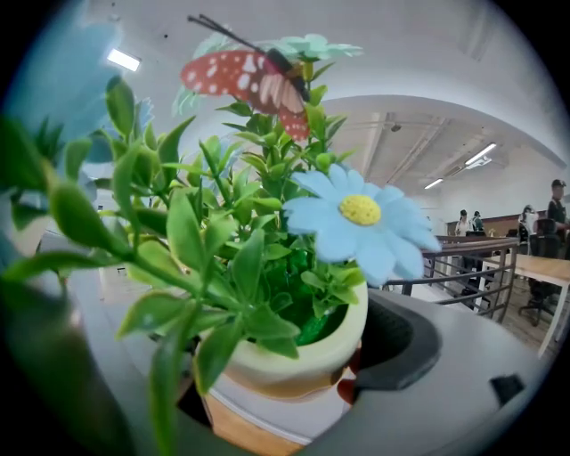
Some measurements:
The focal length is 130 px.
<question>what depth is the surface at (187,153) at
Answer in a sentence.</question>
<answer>The depth is 1.72 metres.</answer>
